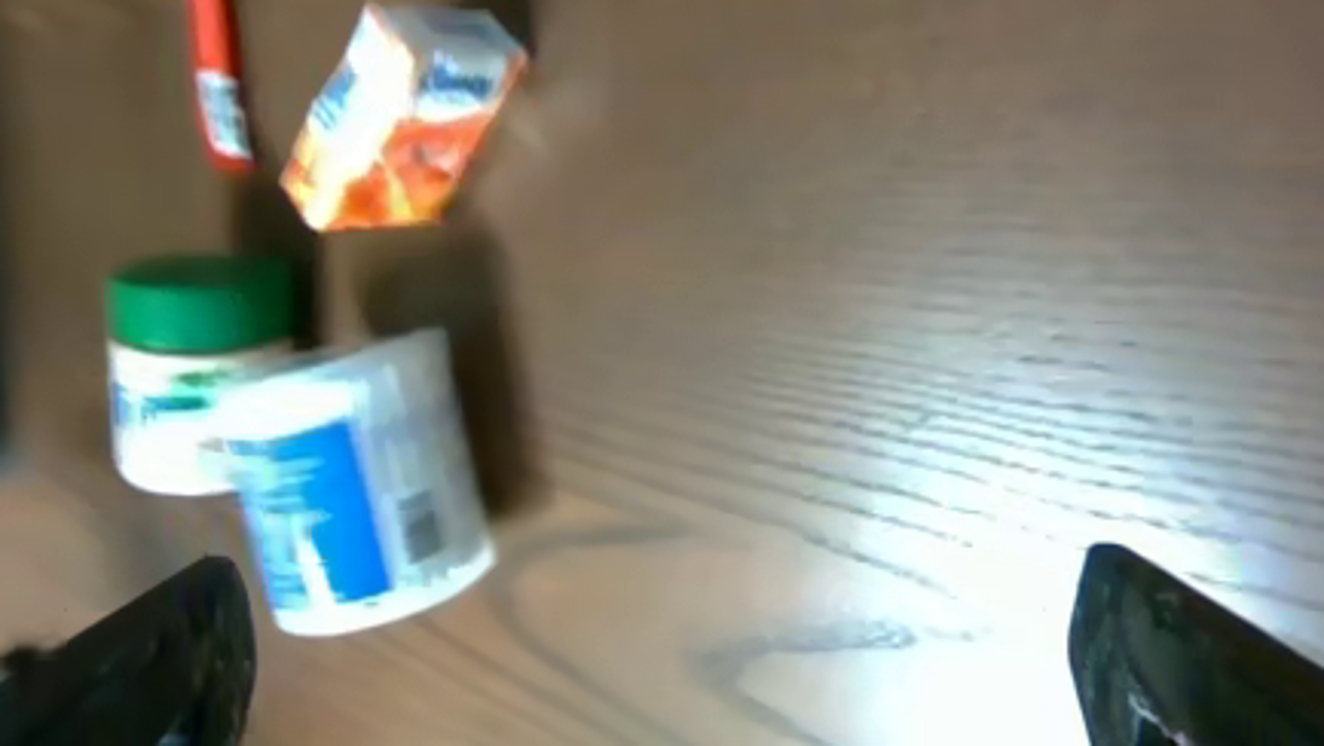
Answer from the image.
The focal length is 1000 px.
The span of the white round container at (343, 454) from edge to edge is 2.8 inches.
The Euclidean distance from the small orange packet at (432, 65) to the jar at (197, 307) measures 6.0 inches.
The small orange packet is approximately 2.0 inches in width.
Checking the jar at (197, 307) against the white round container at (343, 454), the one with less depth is the white round container.
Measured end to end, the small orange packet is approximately 3.1 inches.
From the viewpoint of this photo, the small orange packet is 11.2 inches away.
